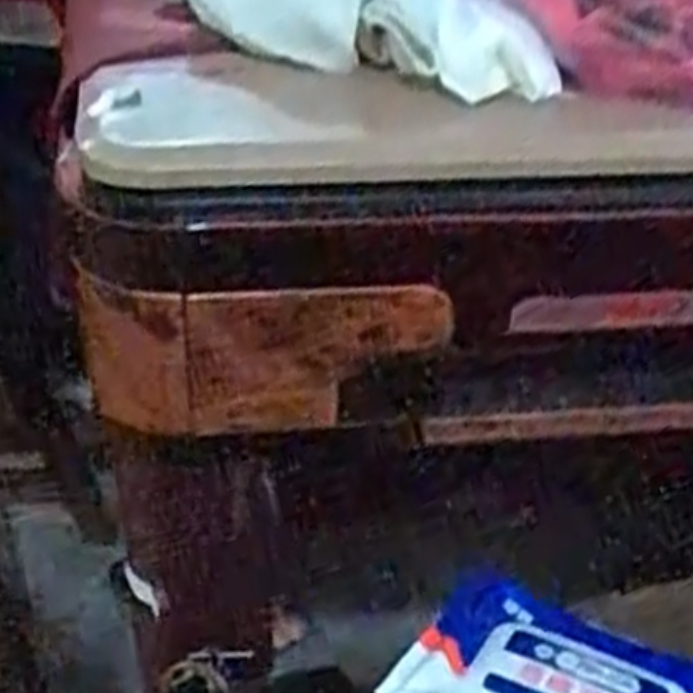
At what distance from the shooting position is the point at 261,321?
45.6cm

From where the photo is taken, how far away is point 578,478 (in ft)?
1.743

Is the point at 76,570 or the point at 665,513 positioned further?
the point at 76,570

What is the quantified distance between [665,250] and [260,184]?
0.157m

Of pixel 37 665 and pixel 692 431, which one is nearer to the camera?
pixel 692 431

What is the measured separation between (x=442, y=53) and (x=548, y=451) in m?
0.175

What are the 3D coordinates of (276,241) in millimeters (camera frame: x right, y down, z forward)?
(-26, -38, 446)

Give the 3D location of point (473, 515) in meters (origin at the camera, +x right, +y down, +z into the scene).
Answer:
(0.058, 0.076, 0.546)

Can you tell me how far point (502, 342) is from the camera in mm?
485

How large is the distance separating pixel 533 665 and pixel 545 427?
0.389 ft

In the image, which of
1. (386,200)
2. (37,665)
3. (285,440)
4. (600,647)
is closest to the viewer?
(386,200)

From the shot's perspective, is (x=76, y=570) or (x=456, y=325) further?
(x=76, y=570)

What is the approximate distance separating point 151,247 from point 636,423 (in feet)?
0.717

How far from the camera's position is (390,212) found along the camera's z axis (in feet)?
1.483

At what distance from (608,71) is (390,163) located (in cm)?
9.0

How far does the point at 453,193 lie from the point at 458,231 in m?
0.014

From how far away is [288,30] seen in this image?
18.58 inches

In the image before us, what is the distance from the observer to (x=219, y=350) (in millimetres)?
467

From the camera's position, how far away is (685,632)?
21.79 inches

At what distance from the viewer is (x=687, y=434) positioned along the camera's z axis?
0.518m

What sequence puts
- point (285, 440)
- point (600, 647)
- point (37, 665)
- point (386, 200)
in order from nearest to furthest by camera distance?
point (386, 200)
point (285, 440)
point (600, 647)
point (37, 665)

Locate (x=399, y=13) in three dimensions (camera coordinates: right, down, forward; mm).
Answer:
(20, -124, 464)

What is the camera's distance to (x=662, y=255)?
1.549 feet
